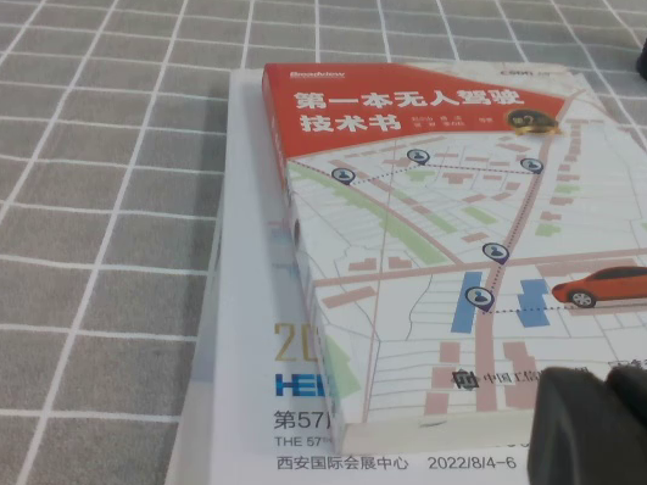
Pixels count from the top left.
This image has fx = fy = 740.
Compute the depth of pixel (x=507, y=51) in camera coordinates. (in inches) Looks like 20.4 inches.
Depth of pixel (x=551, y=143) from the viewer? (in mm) I'd say 355 millimeters.
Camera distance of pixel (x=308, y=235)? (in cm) Roughly 29.1 centimeters from the viewpoint.
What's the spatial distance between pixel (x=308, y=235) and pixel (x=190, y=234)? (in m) About 0.073 meters.
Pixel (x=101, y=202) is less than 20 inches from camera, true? yes
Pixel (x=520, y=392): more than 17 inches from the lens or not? no
